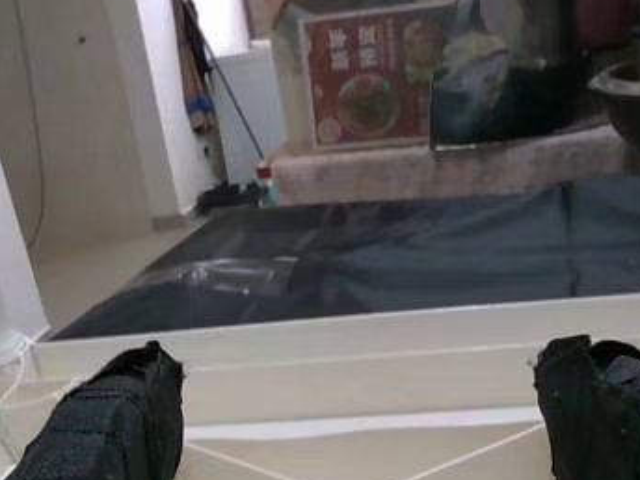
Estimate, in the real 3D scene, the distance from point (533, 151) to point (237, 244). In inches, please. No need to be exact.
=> 21 inches
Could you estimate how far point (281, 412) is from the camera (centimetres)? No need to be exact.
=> 40 centimetres
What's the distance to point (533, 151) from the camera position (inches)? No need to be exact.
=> 43 inches
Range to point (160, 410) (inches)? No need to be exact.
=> 4 inches
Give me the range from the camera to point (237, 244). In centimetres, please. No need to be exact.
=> 74 centimetres
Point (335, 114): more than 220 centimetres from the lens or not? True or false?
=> false
